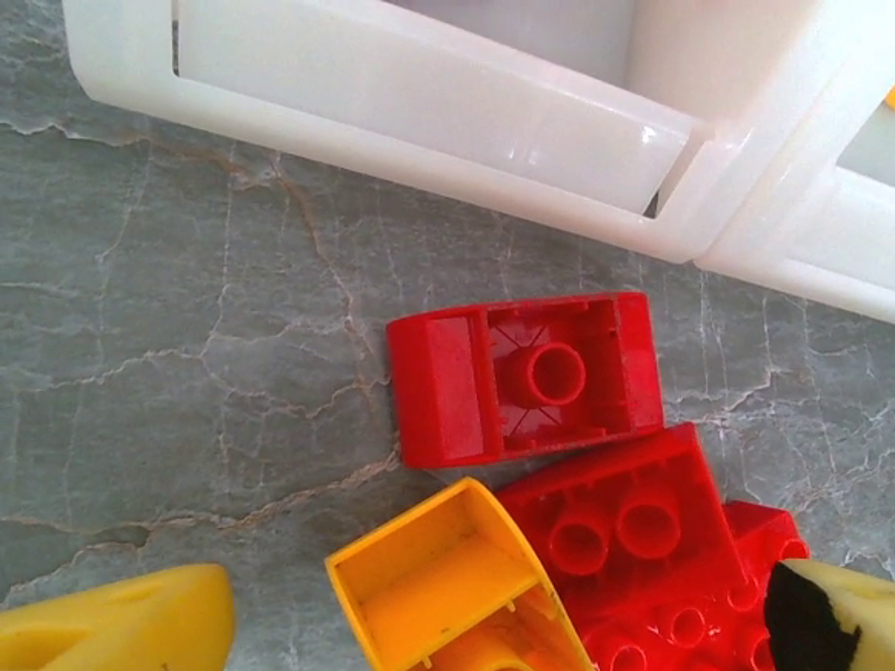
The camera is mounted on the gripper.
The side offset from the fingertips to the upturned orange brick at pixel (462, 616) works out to 0.5 centimeters to the left.
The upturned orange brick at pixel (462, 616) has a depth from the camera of 9.8 centimeters.
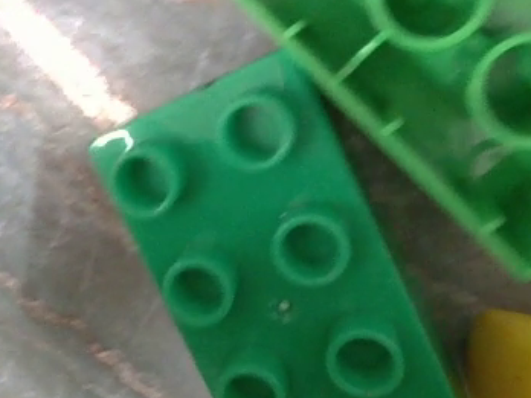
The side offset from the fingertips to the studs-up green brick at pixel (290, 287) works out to 1.1 centimeters to the right.
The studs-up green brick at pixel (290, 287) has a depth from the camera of 8.0 centimeters.
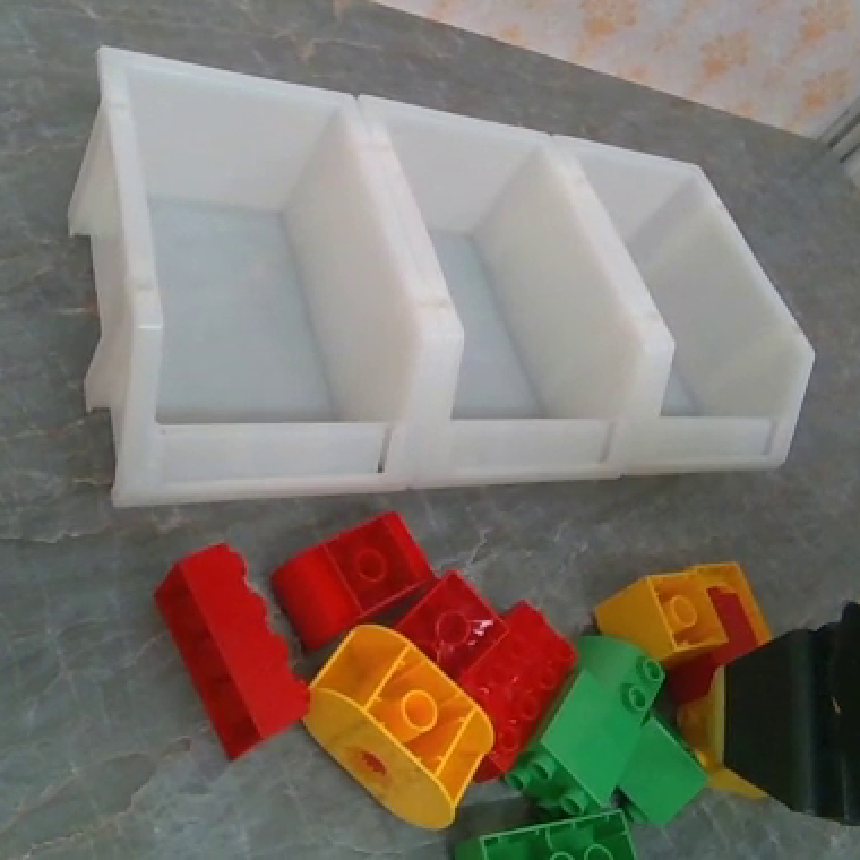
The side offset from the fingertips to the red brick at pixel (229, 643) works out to 5.3 centimeters to the left.
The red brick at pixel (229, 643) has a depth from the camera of 29.0 centimeters.
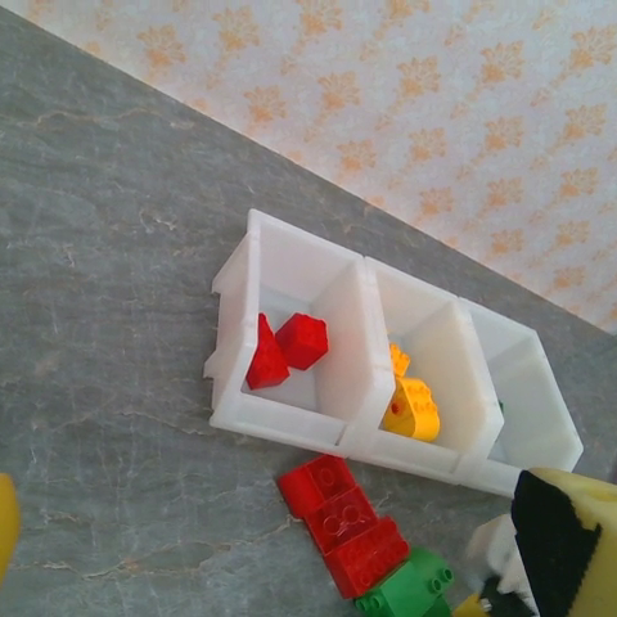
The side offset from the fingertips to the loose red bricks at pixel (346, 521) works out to 6.3 centimeters to the right.
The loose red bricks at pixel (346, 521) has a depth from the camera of 37.2 centimeters.
